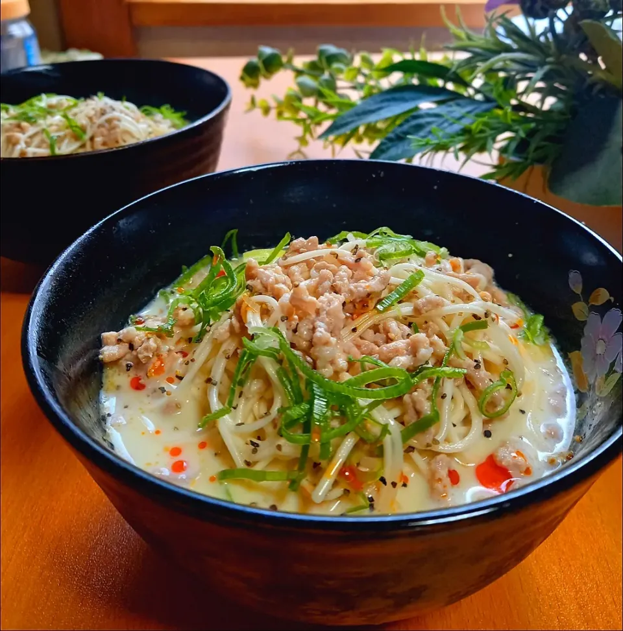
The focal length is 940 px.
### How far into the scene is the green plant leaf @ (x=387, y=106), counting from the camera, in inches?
17.7

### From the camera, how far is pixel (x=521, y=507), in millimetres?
219

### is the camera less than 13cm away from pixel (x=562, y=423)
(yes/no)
no

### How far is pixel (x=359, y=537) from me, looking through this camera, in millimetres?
214

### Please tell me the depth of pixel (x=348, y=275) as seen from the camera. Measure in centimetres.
30.2

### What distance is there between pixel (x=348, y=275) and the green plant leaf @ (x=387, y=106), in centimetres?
17.4

